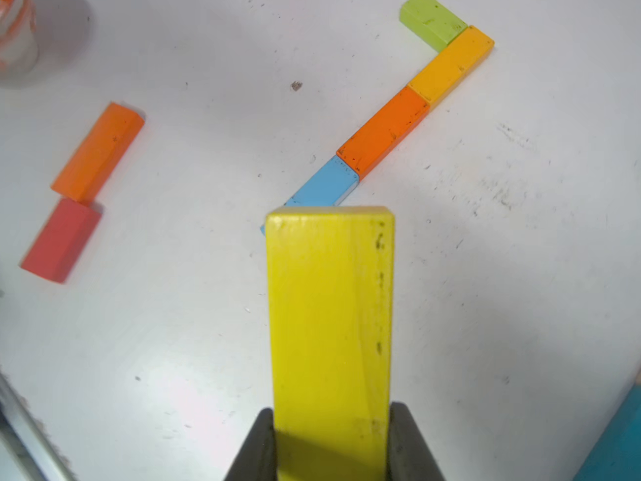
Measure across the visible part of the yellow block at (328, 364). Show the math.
Real size ~ 2.8 cm
Edge pixels: (271, 364), (390, 364)
Size in pixels = 390 - 271 = 119 px
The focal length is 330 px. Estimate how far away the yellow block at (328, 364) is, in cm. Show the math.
Distance = focal length * real size / size in pixels = 330 * 2.8 / 119 = 7.8 cm
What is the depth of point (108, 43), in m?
0.33
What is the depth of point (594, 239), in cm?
26.5
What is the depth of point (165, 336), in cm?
24.7
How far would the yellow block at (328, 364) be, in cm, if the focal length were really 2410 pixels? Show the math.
Distance = focal length * real size / size in pixels = 2410 * 2.8 / 119 = 56.7 cm
